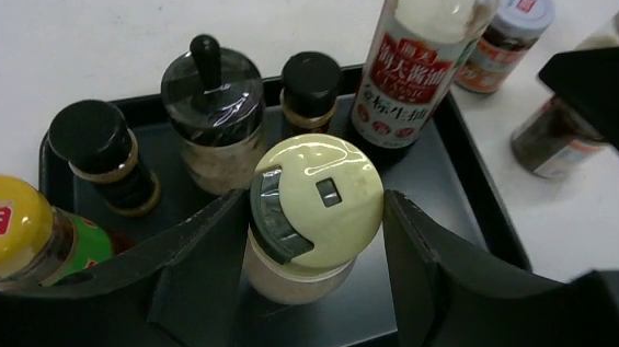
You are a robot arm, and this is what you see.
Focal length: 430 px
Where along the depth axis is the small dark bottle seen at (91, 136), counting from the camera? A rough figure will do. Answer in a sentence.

The range from the camera to the small dark bottle seen at (91, 136) is 24 centimetres.

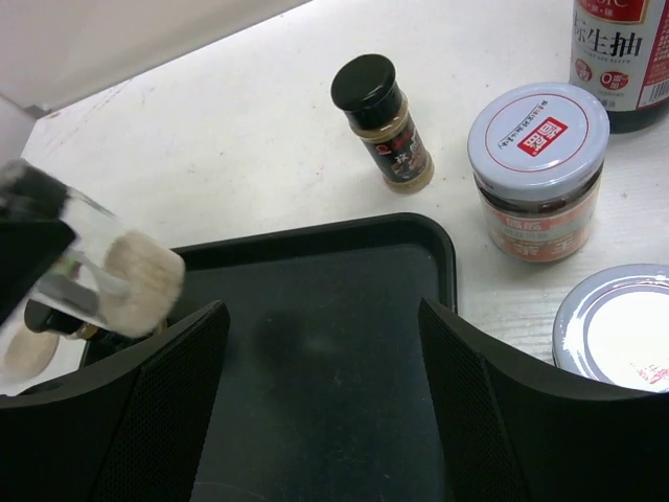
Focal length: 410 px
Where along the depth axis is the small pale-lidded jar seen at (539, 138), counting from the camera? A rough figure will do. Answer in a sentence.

The range from the camera to the small pale-lidded jar seen at (539, 138) is 19 centimetres.

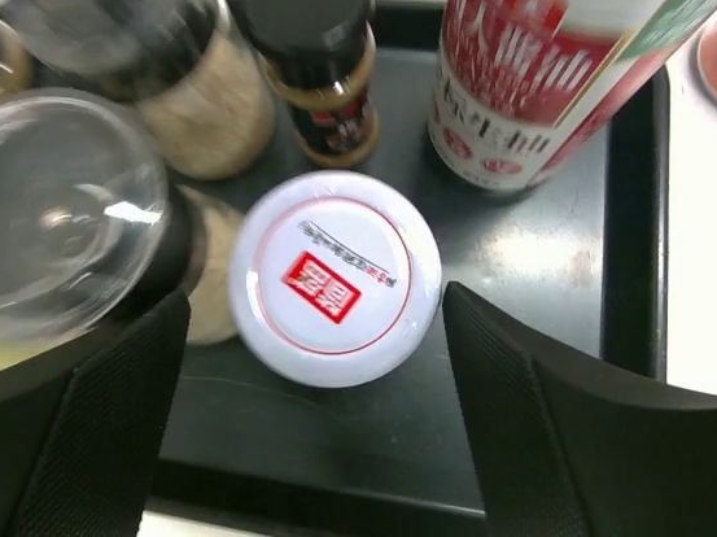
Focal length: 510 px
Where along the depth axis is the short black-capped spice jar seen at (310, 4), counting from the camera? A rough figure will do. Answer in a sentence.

The range from the camera to the short black-capped spice jar seen at (310, 4) is 15 centimetres.

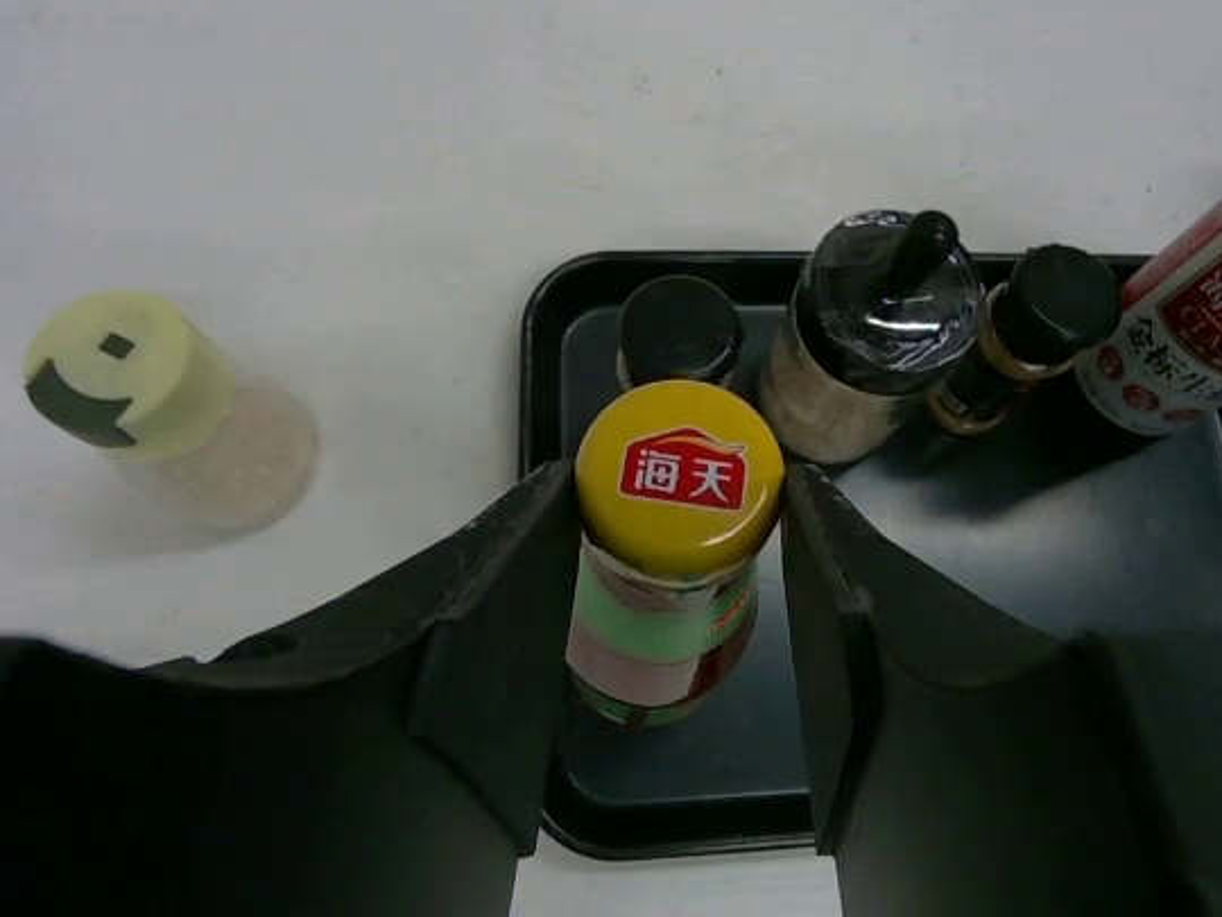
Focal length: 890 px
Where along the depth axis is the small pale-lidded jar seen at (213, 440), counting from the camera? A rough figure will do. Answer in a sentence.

The range from the camera to the small pale-lidded jar seen at (213, 440) is 29 centimetres.

